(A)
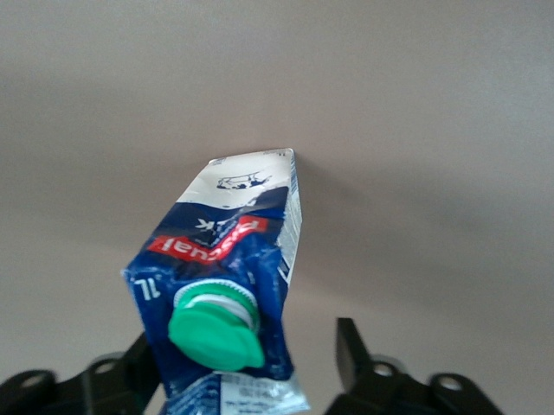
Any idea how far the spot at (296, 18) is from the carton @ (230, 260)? approximately 0.211 meters
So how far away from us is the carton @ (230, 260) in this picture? approximately 0.127 meters
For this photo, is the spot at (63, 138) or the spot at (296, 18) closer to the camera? the spot at (296, 18)
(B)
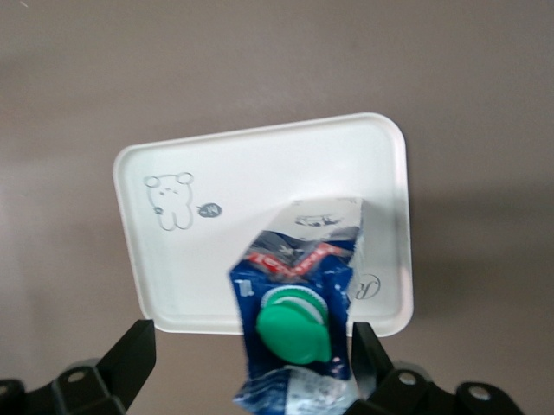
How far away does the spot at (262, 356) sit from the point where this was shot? approximately 0.161 meters
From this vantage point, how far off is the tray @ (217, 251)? approximately 0.361 meters
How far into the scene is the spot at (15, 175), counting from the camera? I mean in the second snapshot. approximately 0.410 meters
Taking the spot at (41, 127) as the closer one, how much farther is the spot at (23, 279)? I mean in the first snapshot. approximately 0.059 meters
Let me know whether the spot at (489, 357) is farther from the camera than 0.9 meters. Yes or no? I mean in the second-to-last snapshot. no
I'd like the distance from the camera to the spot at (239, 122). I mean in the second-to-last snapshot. approximately 0.284 meters
